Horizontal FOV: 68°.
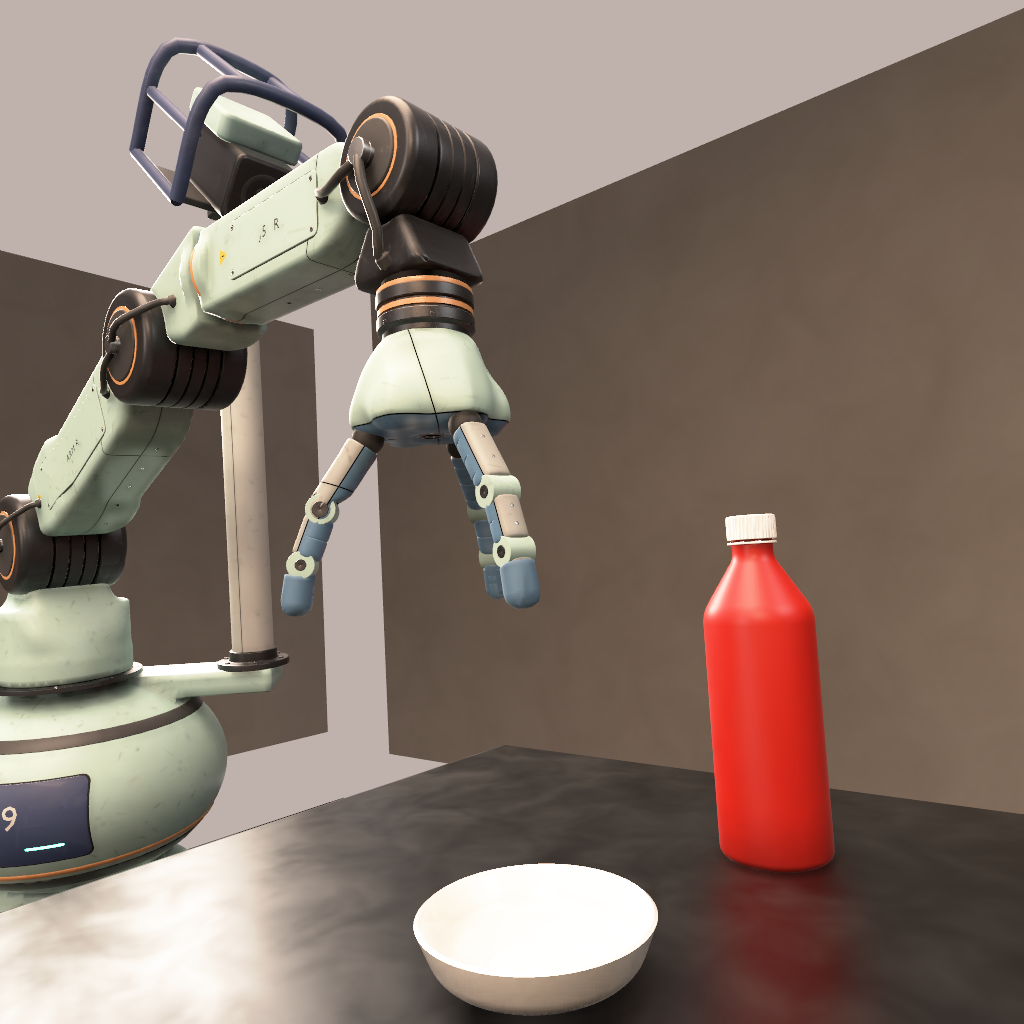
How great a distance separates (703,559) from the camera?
3.433 meters

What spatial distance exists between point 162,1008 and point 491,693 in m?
3.887

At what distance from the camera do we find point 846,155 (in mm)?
3083

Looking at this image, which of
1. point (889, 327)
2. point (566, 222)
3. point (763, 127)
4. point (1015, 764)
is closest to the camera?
point (1015, 764)

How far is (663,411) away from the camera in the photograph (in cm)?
358.0

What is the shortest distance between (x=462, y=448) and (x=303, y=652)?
17.462 ft

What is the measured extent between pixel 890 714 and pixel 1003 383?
4.254ft

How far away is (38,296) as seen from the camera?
168.74 inches

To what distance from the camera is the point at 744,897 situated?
0.490m

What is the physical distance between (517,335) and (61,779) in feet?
11.852

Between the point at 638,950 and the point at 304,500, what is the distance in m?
5.423

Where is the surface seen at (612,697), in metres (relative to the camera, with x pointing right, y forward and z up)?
(0.493, 3.717, -0.910)

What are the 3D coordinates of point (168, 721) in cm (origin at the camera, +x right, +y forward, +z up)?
(-41.2, 90.8, -25.1)

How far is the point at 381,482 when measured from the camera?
483.8 cm

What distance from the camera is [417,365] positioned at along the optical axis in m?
0.424

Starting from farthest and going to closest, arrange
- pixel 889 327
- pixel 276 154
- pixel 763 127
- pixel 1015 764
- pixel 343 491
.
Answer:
pixel 763 127 > pixel 889 327 > pixel 1015 764 > pixel 276 154 > pixel 343 491

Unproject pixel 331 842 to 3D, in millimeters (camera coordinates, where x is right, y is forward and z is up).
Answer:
(-151, 635, -277)

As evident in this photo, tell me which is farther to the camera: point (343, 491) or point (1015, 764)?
point (1015, 764)

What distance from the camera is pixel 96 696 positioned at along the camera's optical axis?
0.894 meters

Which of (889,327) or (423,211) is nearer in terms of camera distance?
(423,211)

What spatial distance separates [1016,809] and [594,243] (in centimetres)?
300.8

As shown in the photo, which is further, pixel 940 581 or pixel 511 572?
pixel 940 581

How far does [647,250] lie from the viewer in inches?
143.92
